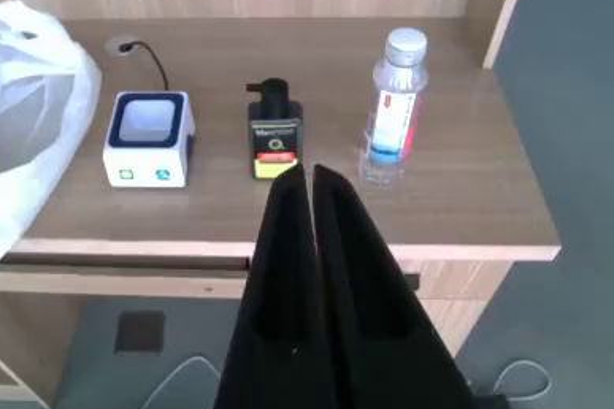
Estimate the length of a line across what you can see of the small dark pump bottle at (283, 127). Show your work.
Physical size ≈ 6.1 cm
Opposite edges: (249, 129), (302, 126)
Apparent size = sqrt((302 - 249)^2 + (129 - 126)^2) = 53 px
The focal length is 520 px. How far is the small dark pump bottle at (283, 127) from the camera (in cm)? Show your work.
Depth = focal length * physical size / apparent size = 520 * 6.1 / 53 = 59.8 cm
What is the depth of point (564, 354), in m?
1.43
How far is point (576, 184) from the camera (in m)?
1.75
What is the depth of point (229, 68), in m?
0.80
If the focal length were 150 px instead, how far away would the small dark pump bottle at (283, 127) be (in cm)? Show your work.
Depth = focal length * physical size / apparent size = 150 * 6.1 / 53 = 17.3 cm
